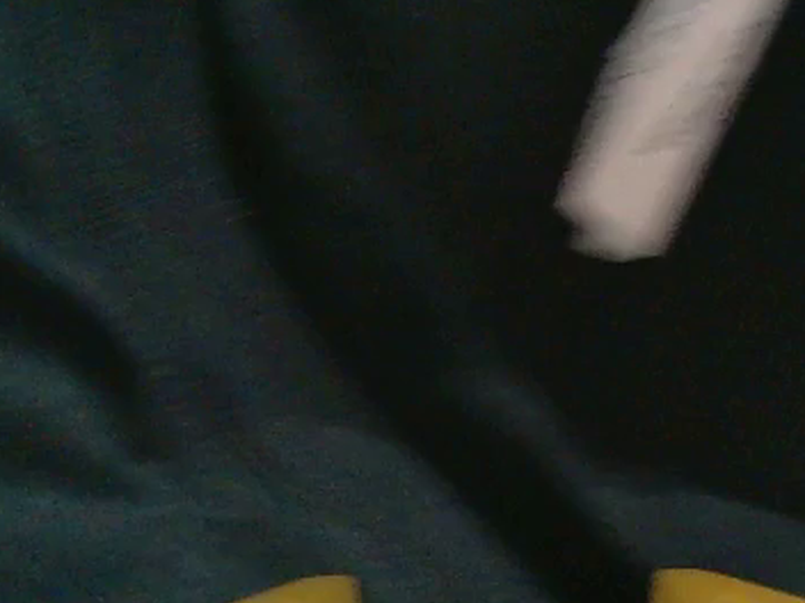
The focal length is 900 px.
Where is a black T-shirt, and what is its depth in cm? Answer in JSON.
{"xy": [181, 49], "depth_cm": 11.5}
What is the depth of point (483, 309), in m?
0.118
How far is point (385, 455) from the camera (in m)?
0.126
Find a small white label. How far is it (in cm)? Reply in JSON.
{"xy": [684, 58], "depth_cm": 10.5}
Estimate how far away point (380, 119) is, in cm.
11.3
